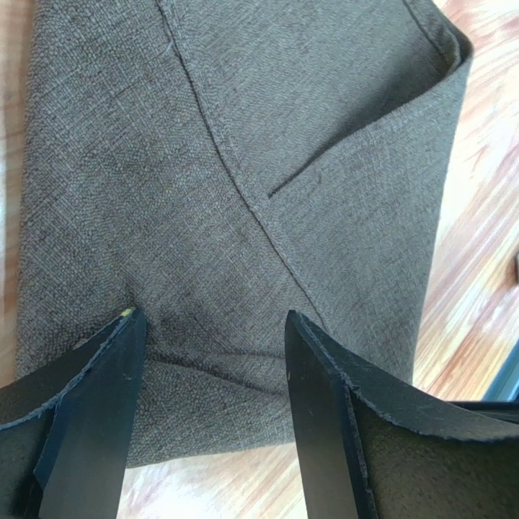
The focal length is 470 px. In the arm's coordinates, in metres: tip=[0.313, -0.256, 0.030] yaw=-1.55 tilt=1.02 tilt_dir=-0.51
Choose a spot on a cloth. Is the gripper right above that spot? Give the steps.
Cloth: pixel (242, 121)
Going straight down, the gripper lands at: (175, 315)
Error right in the image ≈ 0.029 m
Error up in the image ≈ 0.072 m
Image right, in the arm's axes = (cos(yaw), sin(yaw)) = (cos(-1.55), sin(-1.55)) = (0.021, -1.000)
Image up, in the arm's axes = (-sin(yaw), cos(yaw)) = (1.000, 0.021)
Move = error right * image right + error up * image up = 0.029 * (0.021, -1.000) + 0.072 * (1.000, 0.021) = (0.073, -0.027) m
Goal = tip + move = (0.313, -0.256) + (0.073, -0.027) = (0.386, -0.283) m
Distance to move = sqrt(0.073^2 + (-0.027)^2) = 0.078 m
Lined up (within 0.02 m)? 0.078 >= 0.02, so no
